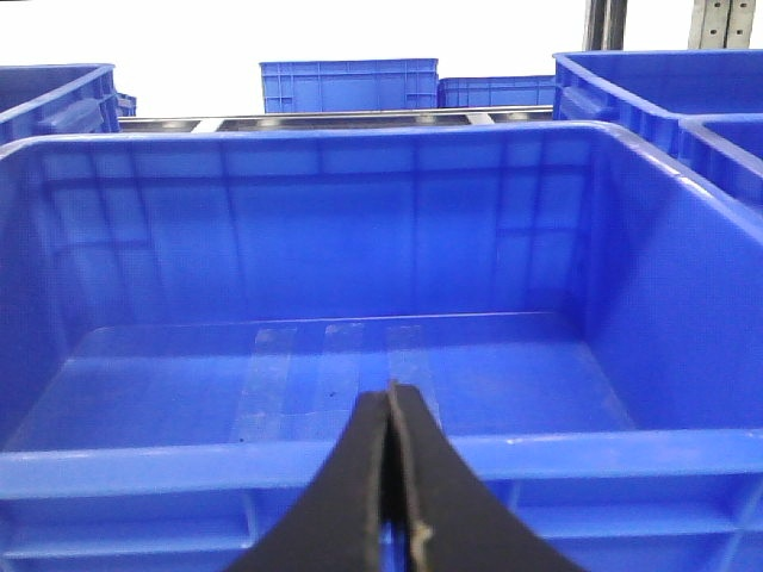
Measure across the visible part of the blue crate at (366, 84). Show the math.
Physical size ≈ 32.2 cm
Edges: (263, 87), (437, 83)
Size in the image = √((437 - 263)² + (87 - 83)²) = 174 px
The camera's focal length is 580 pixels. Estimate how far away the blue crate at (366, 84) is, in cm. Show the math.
Distance from the camera = focal length × physical size / size in the image = 580 × 32.2 / 174 = 107.3 cm
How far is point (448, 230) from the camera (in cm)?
43.3
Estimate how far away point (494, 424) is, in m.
0.36
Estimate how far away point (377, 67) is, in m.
1.07
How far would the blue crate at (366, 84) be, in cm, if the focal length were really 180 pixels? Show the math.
Distance from the camera = focal length × physical size / size in the image = 180 × 32.2 / 174 = 33.3 cm
